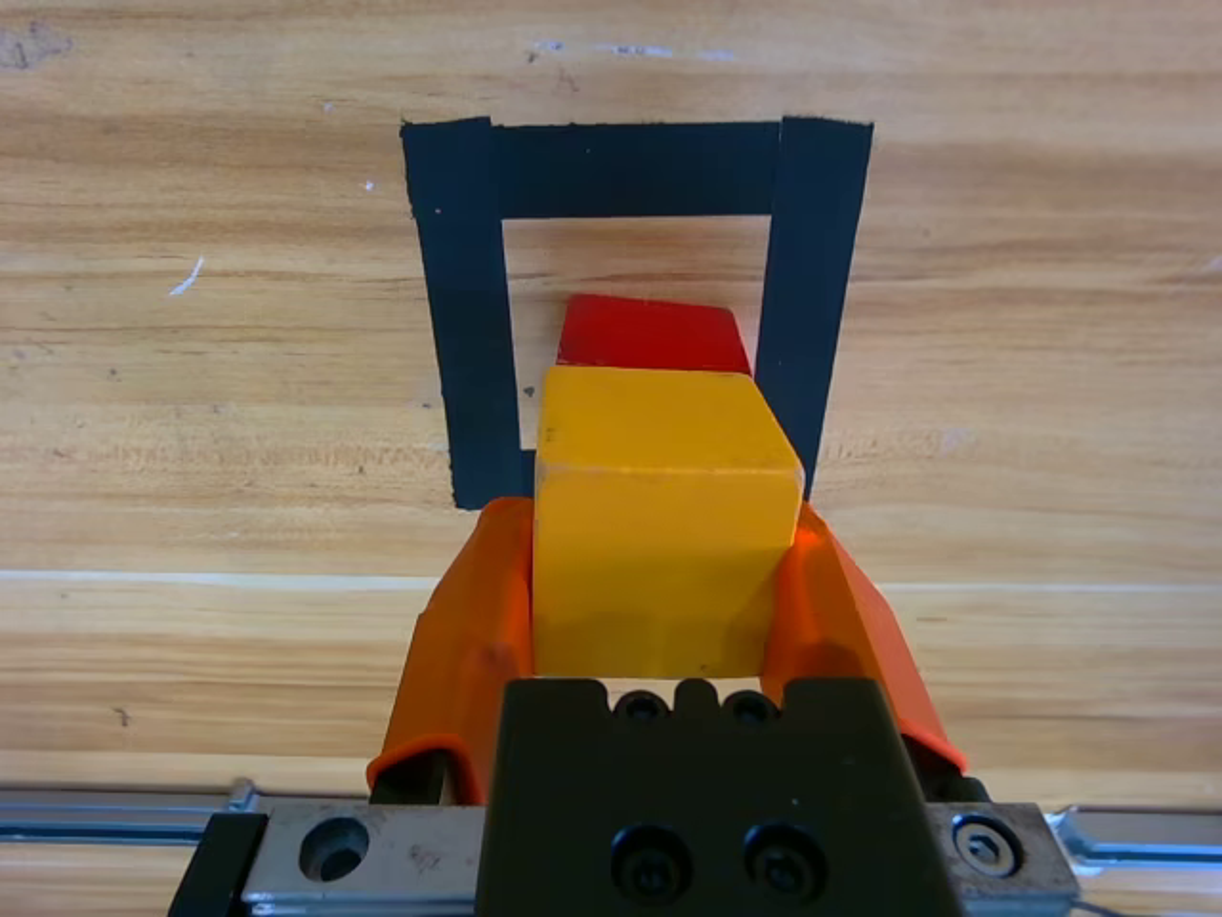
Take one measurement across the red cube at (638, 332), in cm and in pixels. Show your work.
Actual span ≈ 4.0 cm
Edge pixels: (563, 329), (739, 338)
Span in the image = √((739 − 563)² + (338 − 329)²) = 176 px
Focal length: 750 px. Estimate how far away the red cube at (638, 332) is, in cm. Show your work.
Distance = focal length × actual span ÷ span in the image = 750 × 4.0 ÷ 176 = 17.0 cm
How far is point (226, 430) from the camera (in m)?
0.21
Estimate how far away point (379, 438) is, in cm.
20.7
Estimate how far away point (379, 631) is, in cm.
24.8
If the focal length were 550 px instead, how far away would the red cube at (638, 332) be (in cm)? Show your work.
Distance = focal length × actual span ÷ span in the image = 550 × 4.0 ÷ 176 = 12.5 cm
